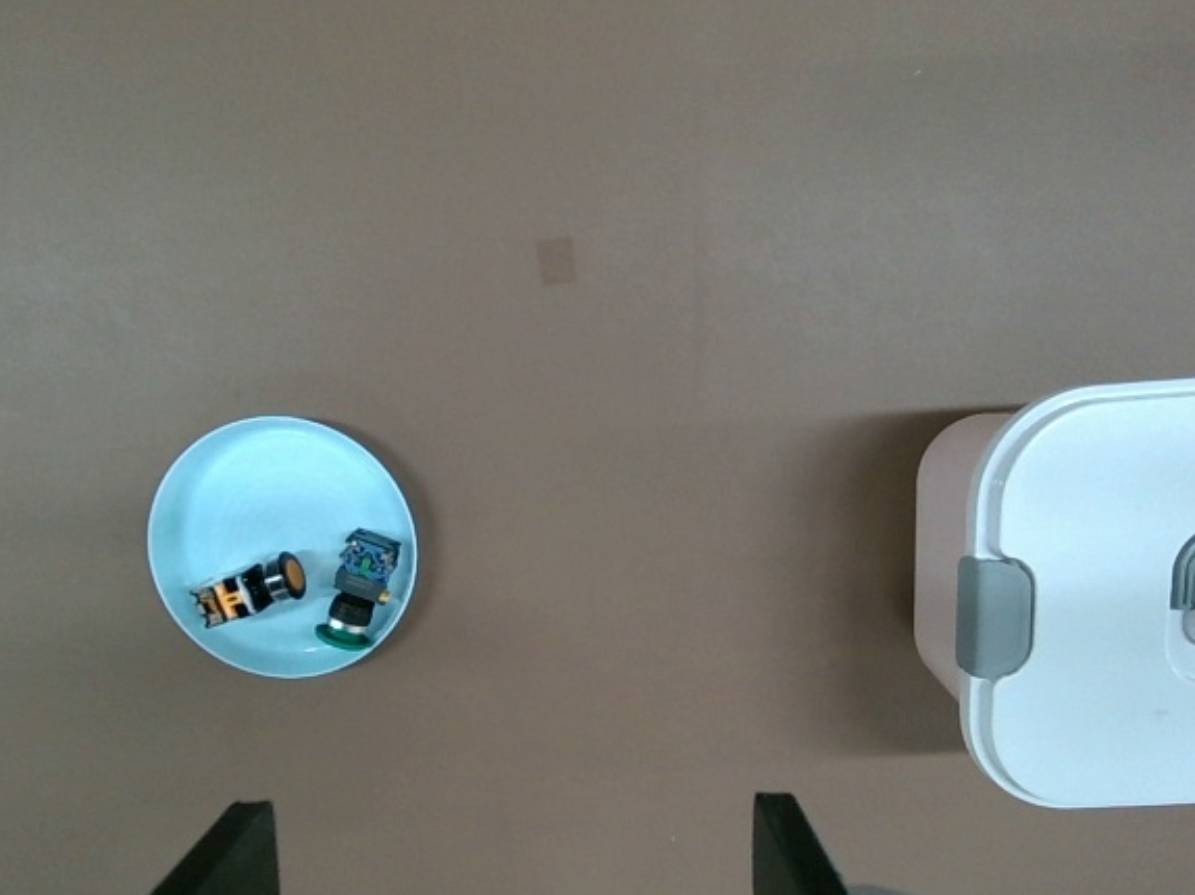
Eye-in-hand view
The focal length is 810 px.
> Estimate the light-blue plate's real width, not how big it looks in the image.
roughly 19 cm
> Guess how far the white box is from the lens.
roughly 42 cm
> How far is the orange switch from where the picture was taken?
roughly 54 cm
